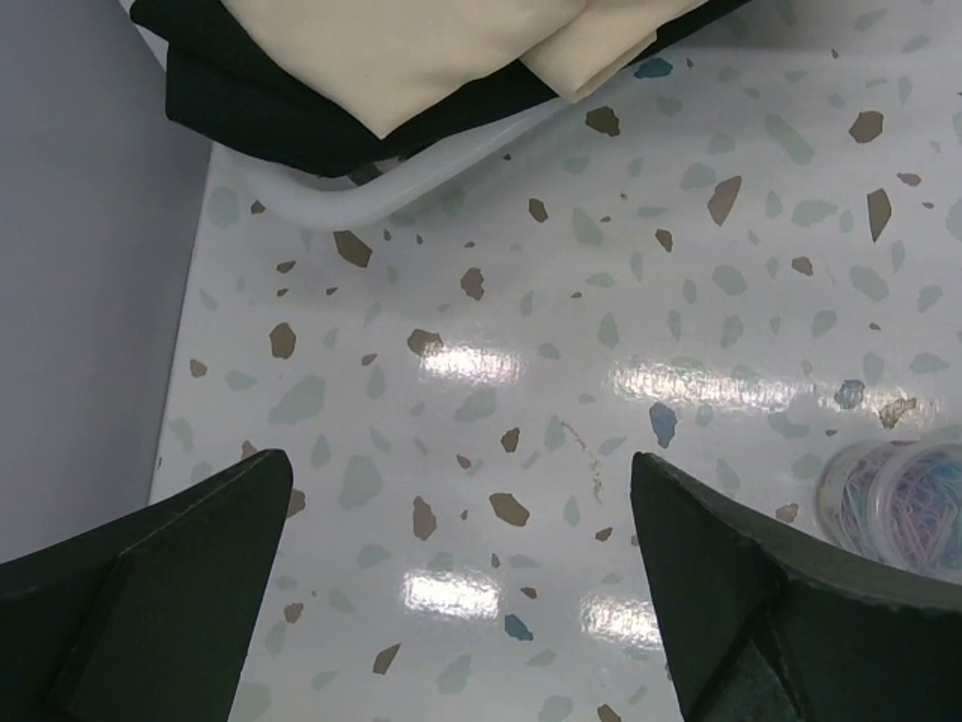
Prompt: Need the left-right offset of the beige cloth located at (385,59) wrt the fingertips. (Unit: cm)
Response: 2.2 left

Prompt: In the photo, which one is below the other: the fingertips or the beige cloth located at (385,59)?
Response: the fingertips

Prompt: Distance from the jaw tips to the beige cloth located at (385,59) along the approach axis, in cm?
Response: 9.9

